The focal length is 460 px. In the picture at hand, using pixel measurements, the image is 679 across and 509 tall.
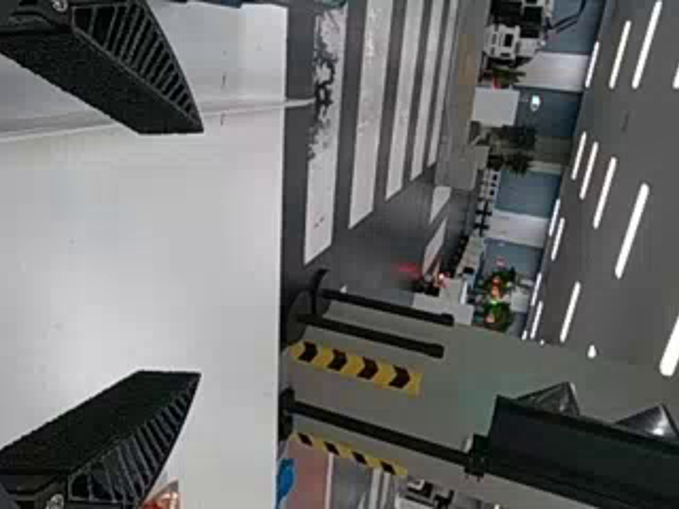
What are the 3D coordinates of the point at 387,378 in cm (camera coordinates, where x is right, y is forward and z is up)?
(27.3, 259.5, -70.4)

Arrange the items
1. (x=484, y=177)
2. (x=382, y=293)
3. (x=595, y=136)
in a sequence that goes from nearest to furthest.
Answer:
1. (x=382, y=293)
2. (x=595, y=136)
3. (x=484, y=177)

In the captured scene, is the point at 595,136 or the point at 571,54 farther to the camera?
the point at 571,54

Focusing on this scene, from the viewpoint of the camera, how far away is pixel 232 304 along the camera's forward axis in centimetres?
60.4

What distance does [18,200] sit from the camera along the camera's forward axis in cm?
32.1

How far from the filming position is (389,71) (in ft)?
11.29

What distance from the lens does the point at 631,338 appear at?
192.72 inches

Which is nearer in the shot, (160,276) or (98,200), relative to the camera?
(98,200)

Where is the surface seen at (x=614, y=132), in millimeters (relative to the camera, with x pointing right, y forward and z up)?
(4879, 7850, 2169)

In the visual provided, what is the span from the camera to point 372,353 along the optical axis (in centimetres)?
274.2

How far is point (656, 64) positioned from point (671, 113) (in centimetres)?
151.3

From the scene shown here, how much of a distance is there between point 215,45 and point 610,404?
9.031 ft

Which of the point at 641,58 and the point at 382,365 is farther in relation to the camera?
the point at 641,58

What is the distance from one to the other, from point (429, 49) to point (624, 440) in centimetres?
404.5

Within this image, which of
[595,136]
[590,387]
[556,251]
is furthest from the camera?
[556,251]

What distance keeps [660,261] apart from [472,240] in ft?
28.51

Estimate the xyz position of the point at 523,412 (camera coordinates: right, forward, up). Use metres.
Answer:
(0.683, 1.671, -0.589)

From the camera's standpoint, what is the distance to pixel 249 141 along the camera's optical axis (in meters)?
0.56

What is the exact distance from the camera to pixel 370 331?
256.6 centimetres

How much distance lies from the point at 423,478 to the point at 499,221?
1261.2 cm

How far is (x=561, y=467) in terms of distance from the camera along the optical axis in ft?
5.23

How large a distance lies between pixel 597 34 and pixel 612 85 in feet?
14.23

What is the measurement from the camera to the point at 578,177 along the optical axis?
35.529 ft
